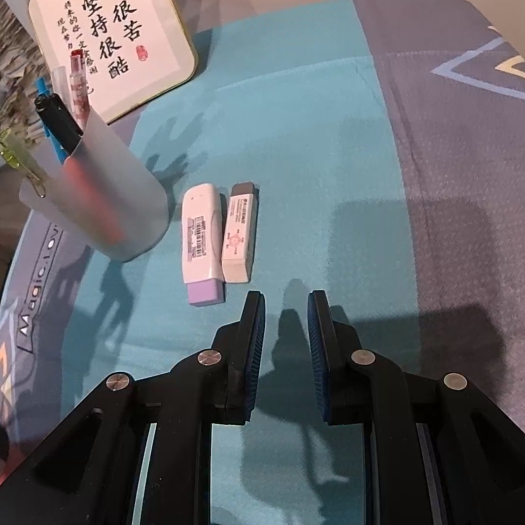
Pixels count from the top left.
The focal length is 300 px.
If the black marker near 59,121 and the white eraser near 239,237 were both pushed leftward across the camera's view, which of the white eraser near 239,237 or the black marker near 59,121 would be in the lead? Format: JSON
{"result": "the black marker"}

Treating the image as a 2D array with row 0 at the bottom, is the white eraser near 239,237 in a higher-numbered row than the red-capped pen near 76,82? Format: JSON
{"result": "no"}

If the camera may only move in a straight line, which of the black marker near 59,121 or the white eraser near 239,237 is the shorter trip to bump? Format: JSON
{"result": "the black marker"}

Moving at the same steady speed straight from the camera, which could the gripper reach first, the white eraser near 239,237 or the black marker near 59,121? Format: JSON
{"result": "the black marker"}

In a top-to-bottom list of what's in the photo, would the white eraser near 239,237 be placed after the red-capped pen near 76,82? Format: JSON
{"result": "yes"}

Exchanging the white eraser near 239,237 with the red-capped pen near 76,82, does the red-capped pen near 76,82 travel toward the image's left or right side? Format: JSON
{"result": "right"}

